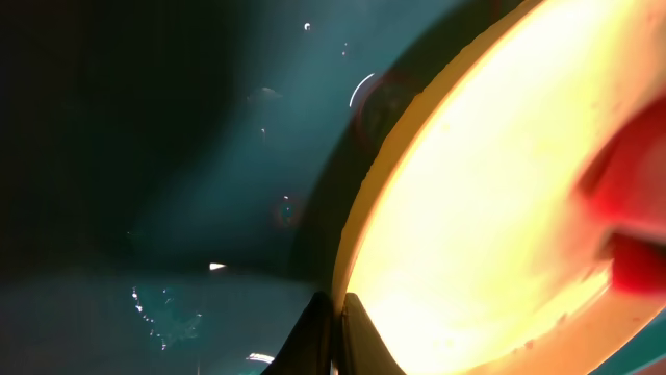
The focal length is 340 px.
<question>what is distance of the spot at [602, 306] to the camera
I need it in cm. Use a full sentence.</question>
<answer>The camera is separated from the spot at [602, 306] by 16.6 cm.</answer>
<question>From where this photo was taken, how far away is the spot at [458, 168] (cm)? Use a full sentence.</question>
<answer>The camera sees the spot at [458, 168] at a depth of 10.4 cm.</answer>
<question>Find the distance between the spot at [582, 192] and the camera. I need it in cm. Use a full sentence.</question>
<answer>The spot at [582, 192] appears at a camera distance of 13.1 cm.</answer>
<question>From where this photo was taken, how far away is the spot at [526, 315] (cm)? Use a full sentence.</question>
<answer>The z-distance from the camera to the spot at [526, 315] is 15.2 cm.</answer>
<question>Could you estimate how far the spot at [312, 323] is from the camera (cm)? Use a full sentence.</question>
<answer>The estimated depth of the spot at [312, 323] from the camera is 7.3 cm.</answer>
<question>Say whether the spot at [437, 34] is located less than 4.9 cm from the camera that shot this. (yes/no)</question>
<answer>No.</answer>
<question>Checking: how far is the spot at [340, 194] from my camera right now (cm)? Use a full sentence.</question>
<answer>Along the camera's viewing axis, the spot at [340, 194] is 9.4 cm out.</answer>
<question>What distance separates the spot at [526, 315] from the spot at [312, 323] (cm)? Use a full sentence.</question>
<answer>The Euclidean distance from the spot at [526, 315] to the spot at [312, 323] measures 12.4 cm.</answer>
